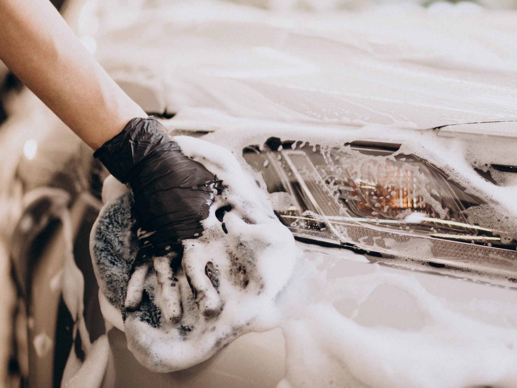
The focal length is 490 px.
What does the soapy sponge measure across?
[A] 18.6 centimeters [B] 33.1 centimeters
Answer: [A] 18.6 centimeters
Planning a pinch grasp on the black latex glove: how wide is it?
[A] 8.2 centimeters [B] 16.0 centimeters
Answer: [A] 8.2 centimeters
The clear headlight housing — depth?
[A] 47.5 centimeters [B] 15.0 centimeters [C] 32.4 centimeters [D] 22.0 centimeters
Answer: [A] 47.5 centimeters
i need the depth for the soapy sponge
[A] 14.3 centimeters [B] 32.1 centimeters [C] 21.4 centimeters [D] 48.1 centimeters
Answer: [D] 48.1 centimeters
